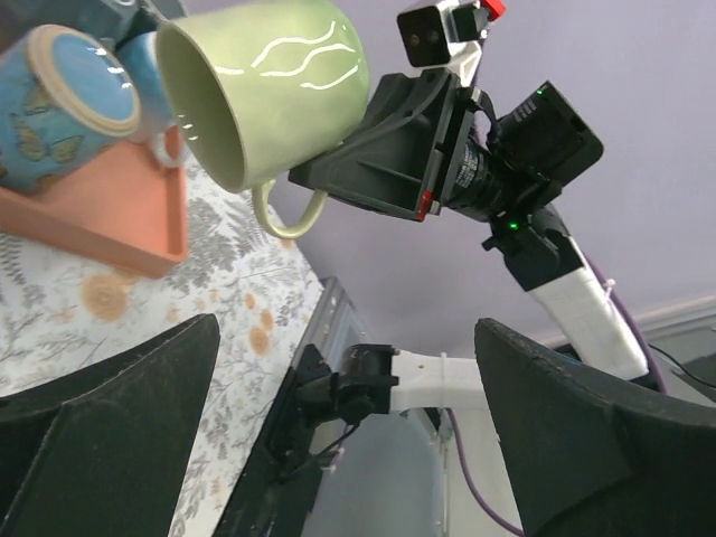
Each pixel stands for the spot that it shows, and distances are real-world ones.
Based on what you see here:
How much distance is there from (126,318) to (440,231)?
52.3cm

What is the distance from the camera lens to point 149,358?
101 mm

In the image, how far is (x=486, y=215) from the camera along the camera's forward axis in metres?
0.374

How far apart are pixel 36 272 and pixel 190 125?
0.215 m

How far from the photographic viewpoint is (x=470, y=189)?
1.098ft

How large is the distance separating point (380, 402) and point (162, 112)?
410 millimetres

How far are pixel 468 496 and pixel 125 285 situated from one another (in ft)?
2.851

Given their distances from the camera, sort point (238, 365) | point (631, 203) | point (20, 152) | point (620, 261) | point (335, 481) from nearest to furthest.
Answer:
point (20, 152), point (238, 365), point (335, 481), point (631, 203), point (620, 261)

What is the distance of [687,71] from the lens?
0.578 meters

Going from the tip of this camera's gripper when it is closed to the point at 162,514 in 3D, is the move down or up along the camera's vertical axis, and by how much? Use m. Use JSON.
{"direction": "down", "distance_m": 0.042}

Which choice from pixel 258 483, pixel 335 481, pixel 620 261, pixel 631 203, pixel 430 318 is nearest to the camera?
pixel 258 483

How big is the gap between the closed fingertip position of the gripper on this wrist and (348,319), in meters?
0.703

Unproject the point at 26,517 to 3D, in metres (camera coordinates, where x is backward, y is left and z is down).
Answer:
(-0.066, 0.049, 0.037)

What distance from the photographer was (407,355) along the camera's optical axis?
564 millimetres

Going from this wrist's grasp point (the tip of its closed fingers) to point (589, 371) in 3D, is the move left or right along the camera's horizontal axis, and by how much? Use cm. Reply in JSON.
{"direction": "right", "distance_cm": 5.4}

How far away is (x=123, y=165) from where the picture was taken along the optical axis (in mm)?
463

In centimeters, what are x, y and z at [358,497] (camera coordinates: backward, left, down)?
(-67.1, -1.4, 34.6)

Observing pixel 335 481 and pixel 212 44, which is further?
pixel 335 481

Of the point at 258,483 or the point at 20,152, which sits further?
the point at 258,483

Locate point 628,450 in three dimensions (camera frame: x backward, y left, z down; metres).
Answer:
(-0.067, -0.043, 0.028)

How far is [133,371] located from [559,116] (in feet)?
1.047

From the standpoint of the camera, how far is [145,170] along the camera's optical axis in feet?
1.607

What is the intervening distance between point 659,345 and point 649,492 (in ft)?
2.821

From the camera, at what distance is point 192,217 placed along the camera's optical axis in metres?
0.556

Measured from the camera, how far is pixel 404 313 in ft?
2.870

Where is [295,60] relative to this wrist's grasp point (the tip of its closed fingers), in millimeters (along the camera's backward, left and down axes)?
(-57, 24, -118)
